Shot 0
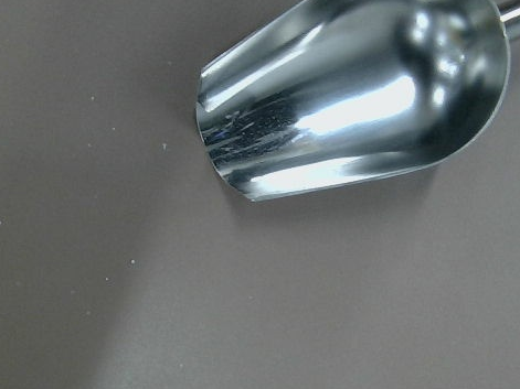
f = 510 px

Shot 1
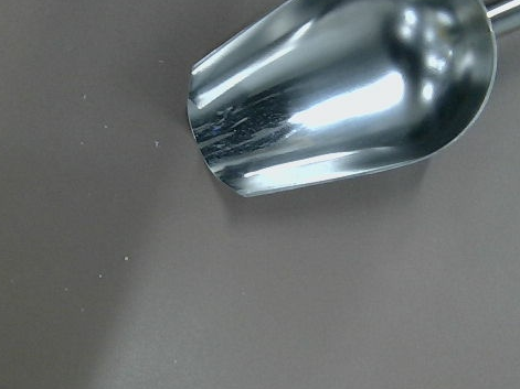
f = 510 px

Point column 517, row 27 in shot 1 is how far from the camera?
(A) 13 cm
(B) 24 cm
(B)
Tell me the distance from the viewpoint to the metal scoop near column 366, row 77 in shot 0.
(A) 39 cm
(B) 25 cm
(B)
